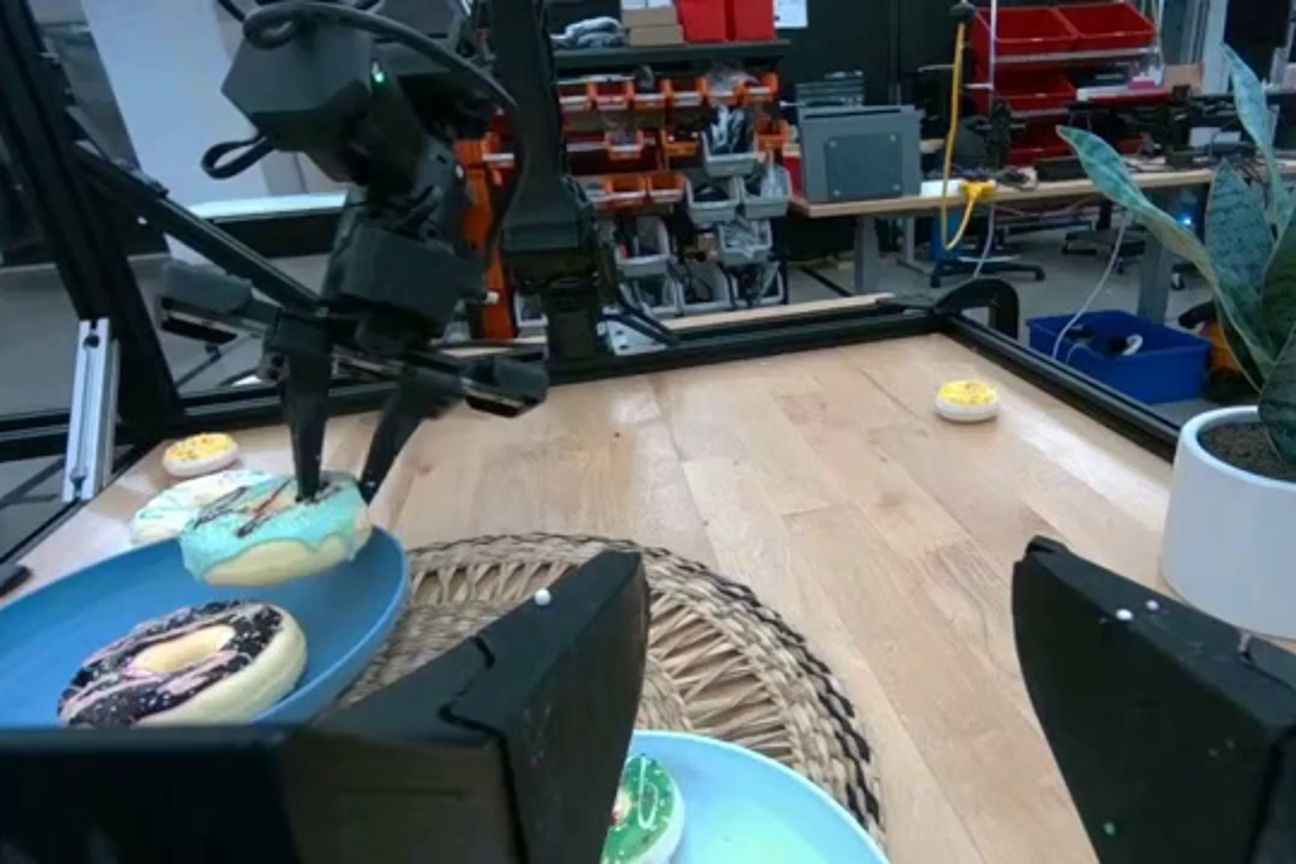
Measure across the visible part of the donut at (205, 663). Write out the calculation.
Physical size ~ 8.8 cm
Edge pixels: (83, 666), (304, 659)
Size in pixels = sqrt((304 - 83)**2 + (666 - 659)**2) = 221 px
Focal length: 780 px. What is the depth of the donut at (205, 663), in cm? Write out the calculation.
Depth = focal length * physical size / size in pixels = 780 * 8.8 / 221 = 31.1 cm
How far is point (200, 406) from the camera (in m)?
0.66
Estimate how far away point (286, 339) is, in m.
0.36
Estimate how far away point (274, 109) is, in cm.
32.6
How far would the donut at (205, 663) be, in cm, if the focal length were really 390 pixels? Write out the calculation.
Depth = focal length * physical size / size in pixels = 390 * 8.8 / 221 = 15.5 cm
